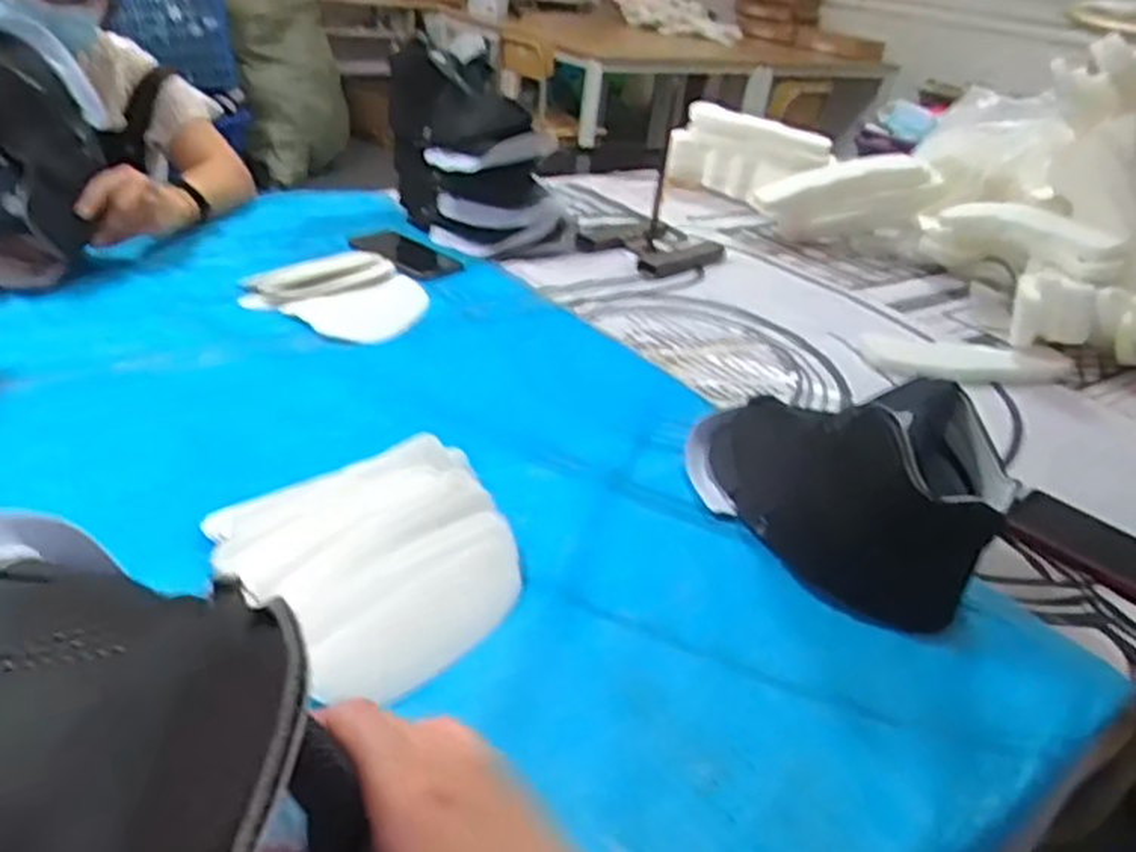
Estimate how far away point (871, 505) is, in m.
0.620
